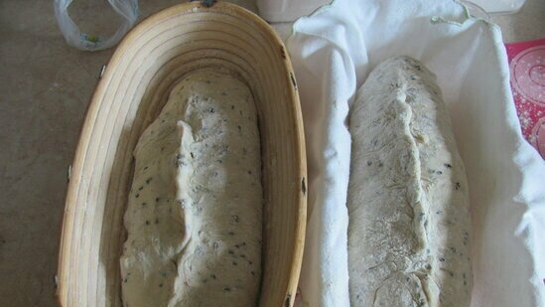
[request] I'm curious how wide the bread dough loaf at (405, 194) is. Answer in cm.
[reply] around 10.3 centimeters
[request] In this picture, how far from the camera is the bread dough loaf at (405, 194)? Answer in cm.
[reply] around 63.7 centimeters
